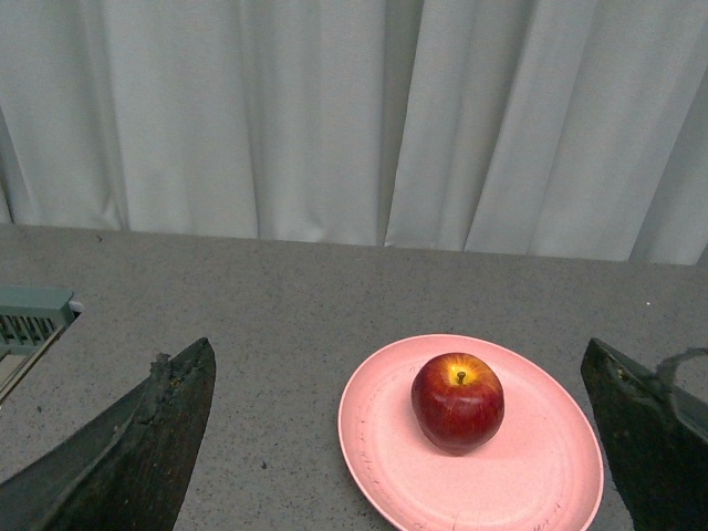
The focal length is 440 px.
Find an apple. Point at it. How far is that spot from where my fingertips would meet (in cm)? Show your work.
Where the fingertips would meet: pixel (398, 352), depth ≈ 10.2 cm
Apple: pixel (459, 402), depth ≈ 35.3 cm
Ahead = object depth - fingertip depth = 35.3 - 10.2 = 25.1 cm
Right of the fingertips ≈ 7.5 cm
Down from the fingertips ≈ 8.5 cm
Straight-line distance = sqrt(ahead^2 + right^2 + down^2) = sqrt(25.1^2 + 7.5^2 + 8.5^2) = 27.5 cm
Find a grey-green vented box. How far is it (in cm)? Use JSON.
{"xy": [32, 315], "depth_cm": 54.0}
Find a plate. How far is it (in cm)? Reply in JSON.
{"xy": [531, 477], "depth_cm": 37.3}
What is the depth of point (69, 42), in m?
0.564
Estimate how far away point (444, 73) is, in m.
0.550
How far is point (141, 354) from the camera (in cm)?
48.0
